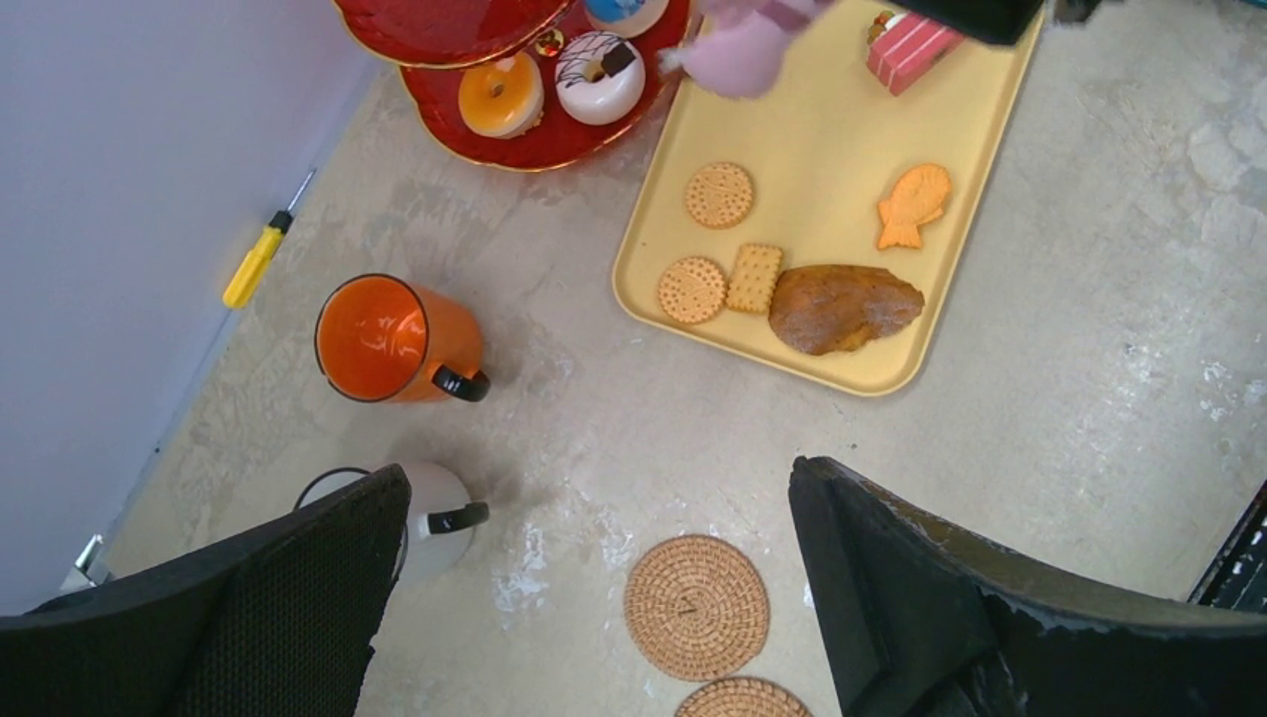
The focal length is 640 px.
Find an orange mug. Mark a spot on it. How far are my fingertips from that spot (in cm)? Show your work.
Where the fingertips would meet: pixel (608, 473), depth ~ 14.8 cm
Orange mug: pixel (398, 342), depth ~ 48.2 cm
Forward = object depth - fingertip depth = 48.2 - 14.8 = 33.4 cm
Right of the fingertips ~ -17.6 cm
Down from the fingertips ~ -4.1 cm
Total distance = sqrt(forward**2 + right**2 + down**2) = sqrt(33.4**2 + (-17.6)**2 + (-4.1)**2) = 38.0 cm
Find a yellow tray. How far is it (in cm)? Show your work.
Pixel: (829, 138)
Edges: (671, 111), (971, 217)
Span in the image = sqrt((971 - 671)**2 + (217 - 111)**2) = 318 px
True span ~ 22.3 cm
Depth = focal length * true span / span in the image = 640 * 22.3 / 318 = 44.9 cm
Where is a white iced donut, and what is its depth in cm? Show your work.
Pixel: (599, 73)
Edges: (556, 78), (644, 78)
Span in the image = 644 - 556 = 88 px
True span ~ 6.5 cm
Depth = focal length * true span / span in the image = 640 * 6.5 / 88 = 47.3 cm
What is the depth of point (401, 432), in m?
0.512
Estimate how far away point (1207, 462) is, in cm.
38.3
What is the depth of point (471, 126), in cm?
48.8
